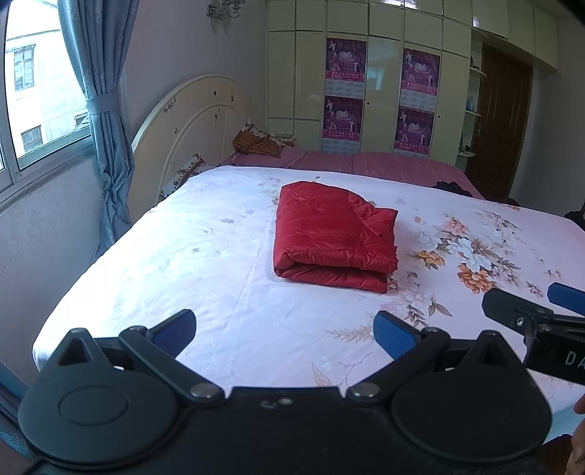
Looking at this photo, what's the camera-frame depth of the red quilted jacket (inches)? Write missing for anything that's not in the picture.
18.0 in

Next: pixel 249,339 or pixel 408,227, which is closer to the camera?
pixel 249,339

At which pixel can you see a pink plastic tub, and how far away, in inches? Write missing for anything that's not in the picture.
missing

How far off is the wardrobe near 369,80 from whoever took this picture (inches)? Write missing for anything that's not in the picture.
89.3 in

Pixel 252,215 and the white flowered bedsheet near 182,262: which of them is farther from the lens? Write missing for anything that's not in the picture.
pixel 252,215

